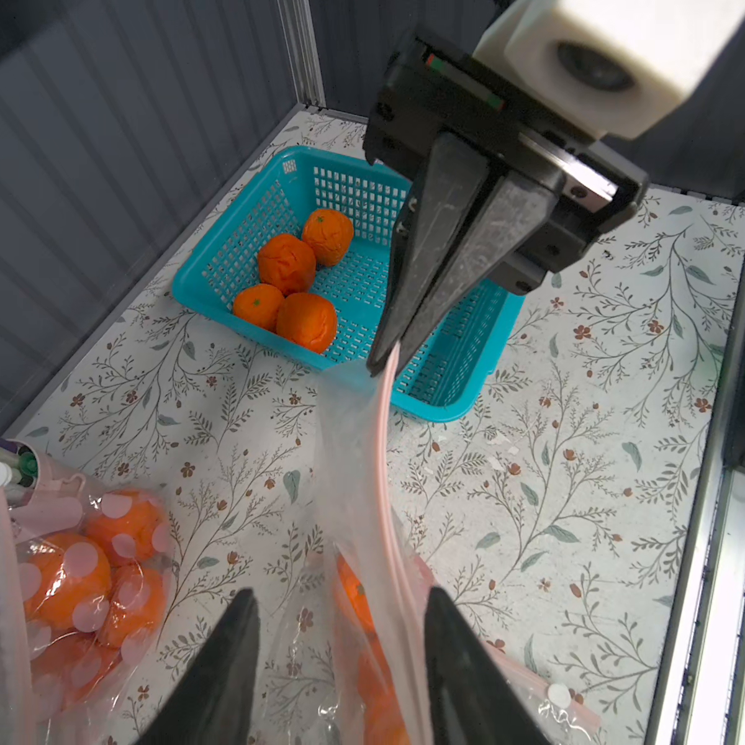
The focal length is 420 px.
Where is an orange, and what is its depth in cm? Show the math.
Position in the image: (285, 257)
Edge pixels: (261, 249), (313, 280)
Apparent size = sqrt((313 - 261)^2 + (280 - 249)^2) = 61 px
Real size: about 7.4 cm
Depth = focal length * real size / apparent size = 420 * 7.4 / 61 = 51.0 cm
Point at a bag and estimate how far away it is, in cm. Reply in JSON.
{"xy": [45, 634], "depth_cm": 31.3}
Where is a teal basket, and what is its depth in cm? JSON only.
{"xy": [310, 179], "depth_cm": 56.6}
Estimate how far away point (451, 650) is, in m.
0.075
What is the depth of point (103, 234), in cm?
58.2
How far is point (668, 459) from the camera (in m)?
0.408
